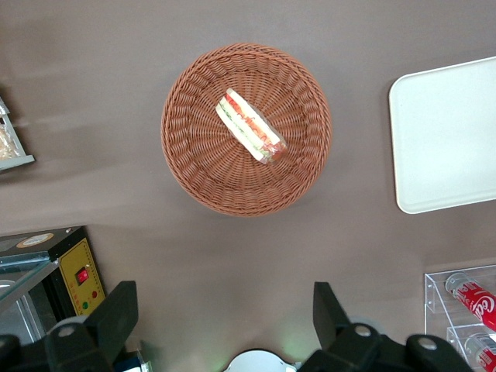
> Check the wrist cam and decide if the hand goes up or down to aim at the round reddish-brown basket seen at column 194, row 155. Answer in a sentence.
Head up to aim at the round reddish-brown basket.
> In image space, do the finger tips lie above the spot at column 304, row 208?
No.
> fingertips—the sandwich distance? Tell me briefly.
approx 34.1 cm
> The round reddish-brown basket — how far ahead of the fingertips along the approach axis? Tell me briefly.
42.1 cm from the fingertips.
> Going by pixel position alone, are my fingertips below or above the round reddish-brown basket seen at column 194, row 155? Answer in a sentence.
The fingertips appear below the round reddish-brown basket seen at column 194, row 155 in the camera image.
